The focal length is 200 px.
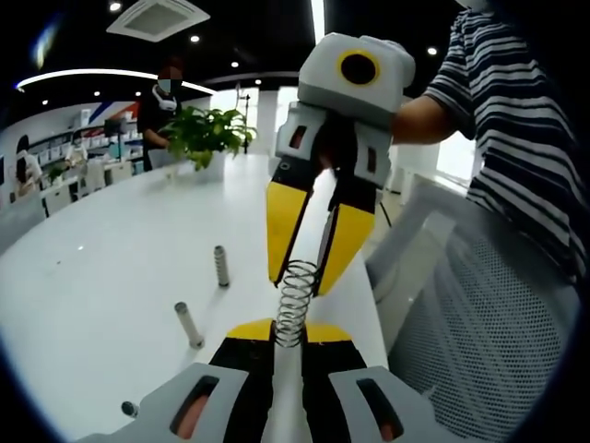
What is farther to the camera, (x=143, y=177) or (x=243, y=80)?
(x=243, y=80)

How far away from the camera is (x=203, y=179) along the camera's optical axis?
2.321 ft

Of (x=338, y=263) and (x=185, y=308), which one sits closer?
(x=338, y=263)

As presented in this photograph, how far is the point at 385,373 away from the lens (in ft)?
0.163

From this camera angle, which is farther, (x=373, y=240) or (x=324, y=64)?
(x=373, y=240)

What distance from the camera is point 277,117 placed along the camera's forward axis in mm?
4445

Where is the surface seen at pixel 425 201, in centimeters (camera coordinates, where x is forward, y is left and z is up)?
(24.0, -20.0, 4.1)

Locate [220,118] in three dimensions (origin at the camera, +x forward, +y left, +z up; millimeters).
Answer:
(640, 275, 430)

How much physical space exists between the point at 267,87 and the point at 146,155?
4413 mm

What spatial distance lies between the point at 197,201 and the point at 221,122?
35.3 cm

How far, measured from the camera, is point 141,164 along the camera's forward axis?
3187 mm

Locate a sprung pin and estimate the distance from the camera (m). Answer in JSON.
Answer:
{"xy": [221, 265], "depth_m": 0.220}

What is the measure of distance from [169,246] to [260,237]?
174 millimetres

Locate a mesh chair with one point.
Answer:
(460, 313)

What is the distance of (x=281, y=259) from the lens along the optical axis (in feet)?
0.286

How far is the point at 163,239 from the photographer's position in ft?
1.056

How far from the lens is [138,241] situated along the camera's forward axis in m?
0.304

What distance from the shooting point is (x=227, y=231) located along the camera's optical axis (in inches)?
14.73

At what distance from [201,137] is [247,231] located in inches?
20.23
